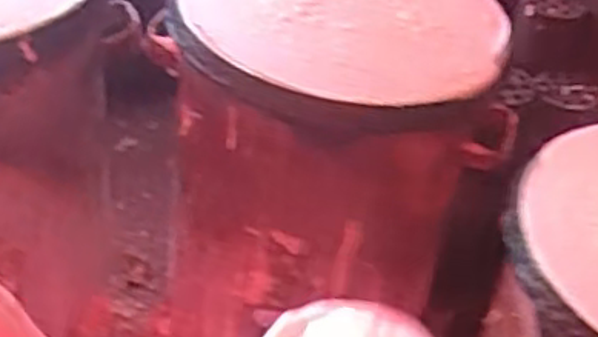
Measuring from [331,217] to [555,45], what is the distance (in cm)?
52.5

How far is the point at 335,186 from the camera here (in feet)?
3.137

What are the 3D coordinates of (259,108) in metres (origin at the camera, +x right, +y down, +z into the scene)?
(-0.040, -0.062, 0.939)

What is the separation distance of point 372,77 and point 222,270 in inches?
12.12

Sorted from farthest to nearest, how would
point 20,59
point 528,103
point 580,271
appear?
point 528,103 > point 20,59 > point 580,271

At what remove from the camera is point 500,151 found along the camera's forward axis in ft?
3.312

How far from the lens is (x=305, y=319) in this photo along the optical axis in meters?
0.434

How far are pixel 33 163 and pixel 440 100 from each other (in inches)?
19.03

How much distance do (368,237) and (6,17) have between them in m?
0.438

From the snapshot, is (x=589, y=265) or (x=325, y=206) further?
(x=325, y=206)

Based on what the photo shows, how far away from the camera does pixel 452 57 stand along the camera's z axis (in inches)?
38.55

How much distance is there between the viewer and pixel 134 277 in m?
1.709

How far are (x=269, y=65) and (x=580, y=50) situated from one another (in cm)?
58.9

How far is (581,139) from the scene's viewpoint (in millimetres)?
934

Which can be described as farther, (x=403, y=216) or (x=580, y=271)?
(x=403, y=216)

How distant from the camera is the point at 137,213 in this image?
1836 millimetres

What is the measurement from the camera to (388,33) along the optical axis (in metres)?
0.992

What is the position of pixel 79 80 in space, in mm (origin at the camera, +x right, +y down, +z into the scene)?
(-248, -100, 1048)

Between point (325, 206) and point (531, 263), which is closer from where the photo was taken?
point (531, 263)

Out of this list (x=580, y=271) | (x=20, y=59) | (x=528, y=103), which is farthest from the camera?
(x=528, y=103)

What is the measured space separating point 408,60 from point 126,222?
3.303 ft

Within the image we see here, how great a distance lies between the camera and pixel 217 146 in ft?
3.296

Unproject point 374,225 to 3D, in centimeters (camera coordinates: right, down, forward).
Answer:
(8.2, 6.1, 97.8)
